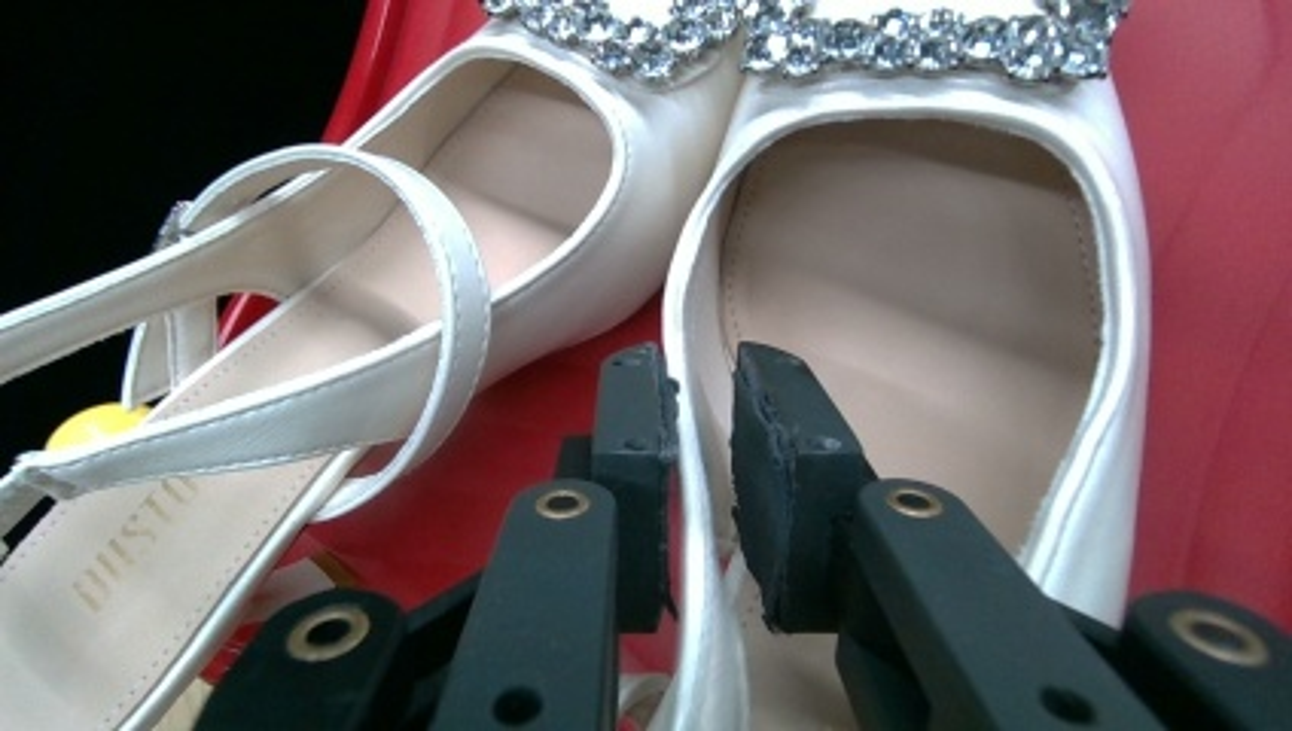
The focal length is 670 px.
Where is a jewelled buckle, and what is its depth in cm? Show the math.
Pixel: (1046, 47)
Endpoints: (748, 41), (1110, 41)
Apparent span = 1110 − 748 = 362 px
Real span ≈ 5.1 cm
Depth = focal length × real span / apparent span = 670 × 5.1 / 362 = 9.4 cm
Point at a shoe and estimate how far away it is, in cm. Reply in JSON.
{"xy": [562, 135], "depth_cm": 15.7}
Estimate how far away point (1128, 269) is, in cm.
8.9
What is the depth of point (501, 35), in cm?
13.7
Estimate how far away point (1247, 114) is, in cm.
12.1
